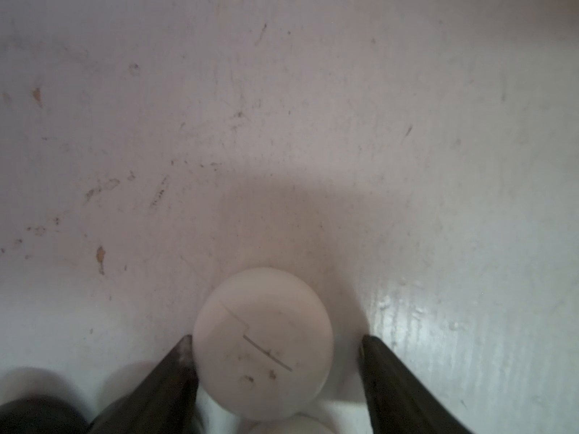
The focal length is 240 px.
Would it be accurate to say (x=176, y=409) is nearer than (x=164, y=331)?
Yes

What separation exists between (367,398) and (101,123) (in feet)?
0.453

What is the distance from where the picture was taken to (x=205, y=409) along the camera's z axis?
0.103 m

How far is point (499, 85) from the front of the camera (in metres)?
0.085

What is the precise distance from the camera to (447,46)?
8.4 centimetres

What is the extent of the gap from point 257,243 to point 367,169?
0.159ft

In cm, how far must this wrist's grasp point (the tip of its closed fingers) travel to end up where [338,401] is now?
3.4

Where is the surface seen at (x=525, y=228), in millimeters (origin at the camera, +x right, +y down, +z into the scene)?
(85, 4, 91)

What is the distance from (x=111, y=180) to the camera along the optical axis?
0.299ft

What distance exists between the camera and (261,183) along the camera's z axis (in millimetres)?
91

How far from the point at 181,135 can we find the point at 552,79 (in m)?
0.130

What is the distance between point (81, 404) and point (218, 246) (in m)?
0.091

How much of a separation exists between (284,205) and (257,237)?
1.6cm

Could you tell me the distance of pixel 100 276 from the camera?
9.6cm

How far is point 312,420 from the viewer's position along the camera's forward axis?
0.101 meters

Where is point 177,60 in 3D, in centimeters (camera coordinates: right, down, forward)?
(-4.1, -5.3, 8.6)

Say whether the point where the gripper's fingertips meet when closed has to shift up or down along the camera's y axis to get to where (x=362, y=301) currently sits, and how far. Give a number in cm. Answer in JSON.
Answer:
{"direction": "up", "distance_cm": 1.8}

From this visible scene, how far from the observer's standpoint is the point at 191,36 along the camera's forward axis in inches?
3.33

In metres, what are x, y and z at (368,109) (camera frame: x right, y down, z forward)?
(0.028, -0.036, 0.087)

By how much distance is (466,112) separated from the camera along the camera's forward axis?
0.283ft

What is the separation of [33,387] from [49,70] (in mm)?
124

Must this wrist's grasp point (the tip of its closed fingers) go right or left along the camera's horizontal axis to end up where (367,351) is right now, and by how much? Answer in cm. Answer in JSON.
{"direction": "right", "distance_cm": 3.3}

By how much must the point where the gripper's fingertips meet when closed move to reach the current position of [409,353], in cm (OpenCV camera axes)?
(5.1, 0.2, 0.3)
